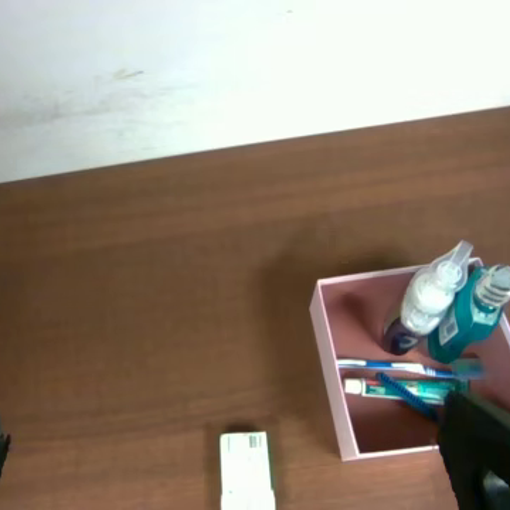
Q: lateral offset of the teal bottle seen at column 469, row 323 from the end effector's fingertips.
24 cm right
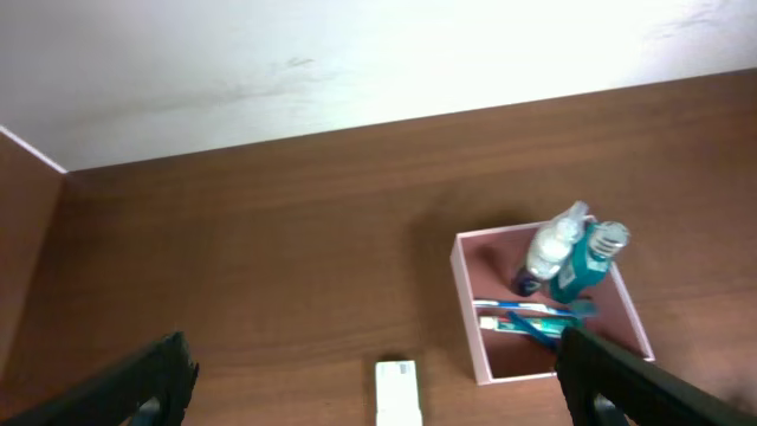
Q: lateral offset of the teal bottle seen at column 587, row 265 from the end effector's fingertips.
25 cm right
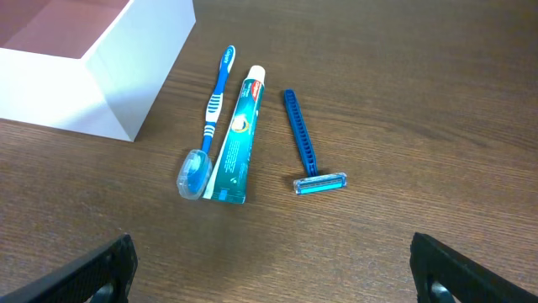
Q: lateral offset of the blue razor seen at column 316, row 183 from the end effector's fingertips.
4 cm right
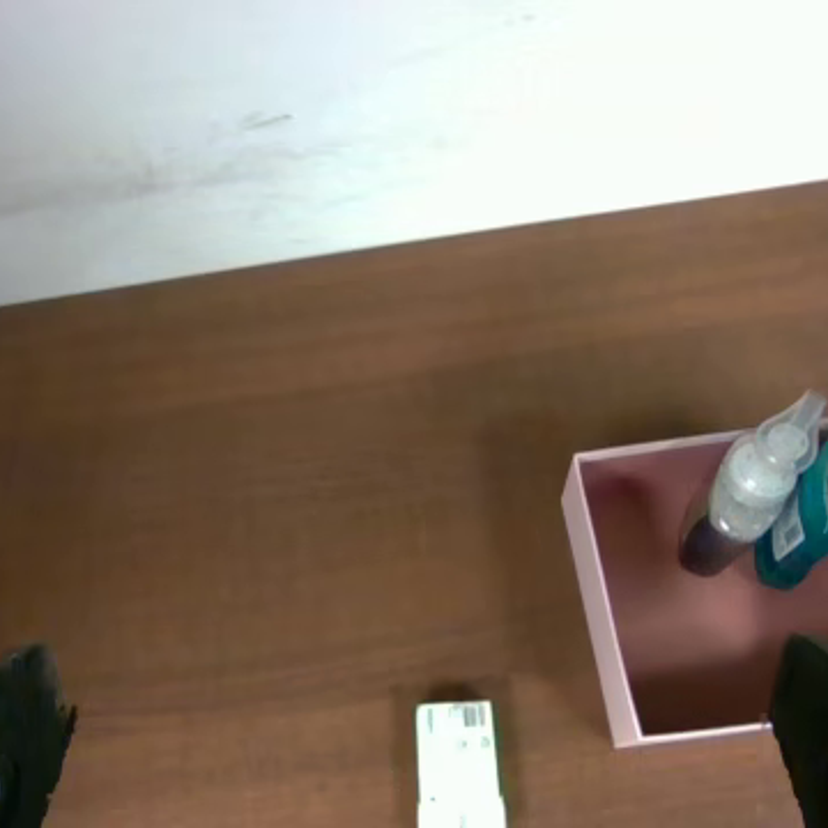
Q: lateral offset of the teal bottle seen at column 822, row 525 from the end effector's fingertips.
24 cm right
